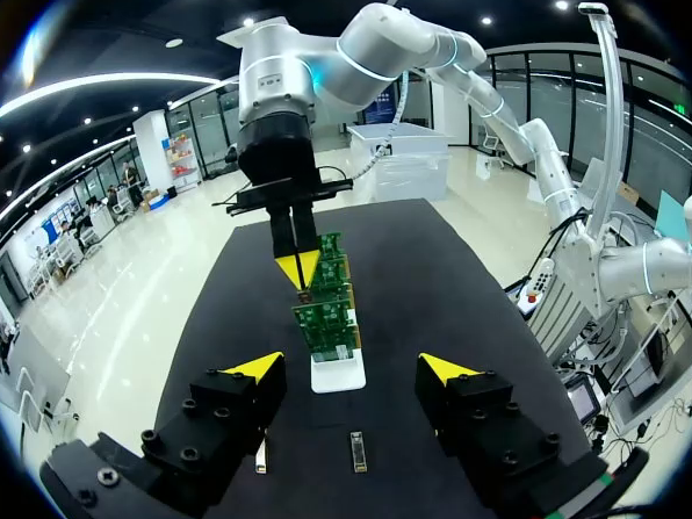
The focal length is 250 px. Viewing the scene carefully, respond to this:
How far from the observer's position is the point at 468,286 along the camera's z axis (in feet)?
1.498

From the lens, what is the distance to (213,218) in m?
3.132

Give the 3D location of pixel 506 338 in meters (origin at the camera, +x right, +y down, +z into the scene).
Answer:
(0.275, 0.135, 0.338)

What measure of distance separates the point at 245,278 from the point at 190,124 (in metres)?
6.283

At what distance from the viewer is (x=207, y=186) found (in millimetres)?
5024

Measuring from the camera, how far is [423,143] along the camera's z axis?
2213 millimetres

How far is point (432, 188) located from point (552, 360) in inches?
88.43

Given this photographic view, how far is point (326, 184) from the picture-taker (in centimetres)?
24.6

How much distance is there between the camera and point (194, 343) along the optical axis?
1.355 ft

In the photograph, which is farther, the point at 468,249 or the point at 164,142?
the point at 164,142

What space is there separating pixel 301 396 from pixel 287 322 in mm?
158

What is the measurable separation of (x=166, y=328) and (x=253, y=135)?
2.031 meters

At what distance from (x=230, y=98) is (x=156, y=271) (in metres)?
4.469

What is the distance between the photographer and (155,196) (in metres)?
4.616

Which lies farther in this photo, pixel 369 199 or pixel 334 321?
pixel 369 199

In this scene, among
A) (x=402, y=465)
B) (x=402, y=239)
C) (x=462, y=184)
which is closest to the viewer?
(x=402, y=465)

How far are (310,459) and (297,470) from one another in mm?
25

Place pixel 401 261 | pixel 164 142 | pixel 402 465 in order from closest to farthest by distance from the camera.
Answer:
pixel 402 465, pixel 401 261, pixel 164 142

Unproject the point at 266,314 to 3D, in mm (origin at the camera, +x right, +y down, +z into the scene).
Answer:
(-161, 109, 467)

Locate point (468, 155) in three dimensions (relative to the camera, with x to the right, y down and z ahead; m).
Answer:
(2.659, -2.328, 4.543)

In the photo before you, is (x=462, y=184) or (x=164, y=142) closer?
(x=462, y=184)

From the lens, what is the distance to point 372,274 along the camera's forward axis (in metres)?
0.530

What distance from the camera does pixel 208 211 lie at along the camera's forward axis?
3.434 metres
